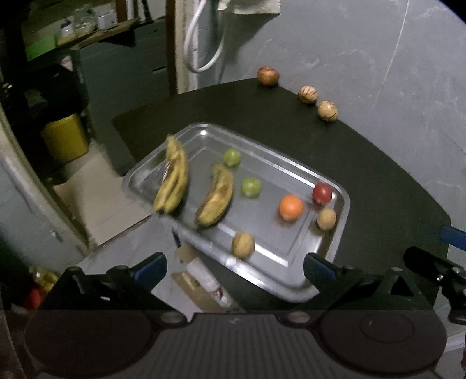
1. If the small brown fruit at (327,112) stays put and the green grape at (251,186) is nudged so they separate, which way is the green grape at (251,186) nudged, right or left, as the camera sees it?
Left
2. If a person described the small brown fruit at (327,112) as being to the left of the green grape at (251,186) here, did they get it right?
No
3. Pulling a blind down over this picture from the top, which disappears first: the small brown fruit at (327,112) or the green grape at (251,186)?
The small brown fruit
